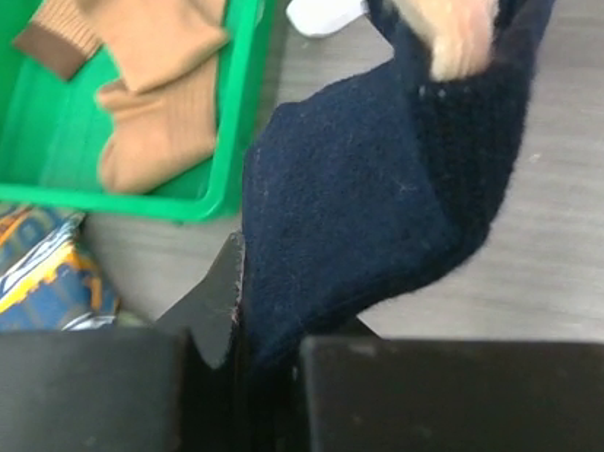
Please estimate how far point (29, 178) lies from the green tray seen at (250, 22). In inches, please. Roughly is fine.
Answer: 9
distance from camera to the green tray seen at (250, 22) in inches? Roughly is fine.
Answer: 14
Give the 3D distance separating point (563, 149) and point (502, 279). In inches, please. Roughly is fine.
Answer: 3
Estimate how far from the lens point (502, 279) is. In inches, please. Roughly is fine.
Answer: 14
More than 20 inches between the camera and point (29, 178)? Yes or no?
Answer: No.
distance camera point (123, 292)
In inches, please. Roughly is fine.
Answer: 16
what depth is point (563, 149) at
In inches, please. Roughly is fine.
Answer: 14
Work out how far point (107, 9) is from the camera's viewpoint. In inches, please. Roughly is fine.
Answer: 16
